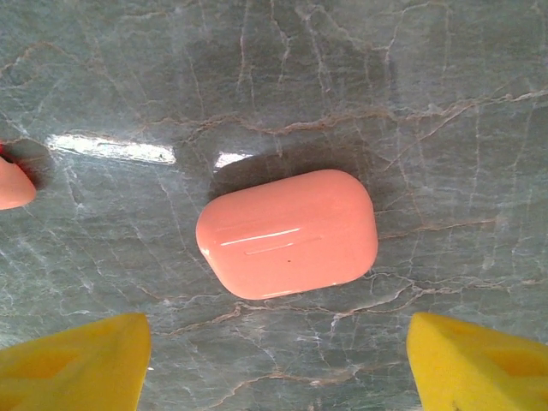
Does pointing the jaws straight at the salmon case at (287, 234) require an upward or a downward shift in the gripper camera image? up
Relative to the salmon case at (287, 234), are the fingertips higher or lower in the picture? lower
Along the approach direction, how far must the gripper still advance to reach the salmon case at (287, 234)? 0.9 in
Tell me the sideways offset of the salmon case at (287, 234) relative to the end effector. right by 0.1 in
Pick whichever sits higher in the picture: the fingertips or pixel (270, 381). the fingertips
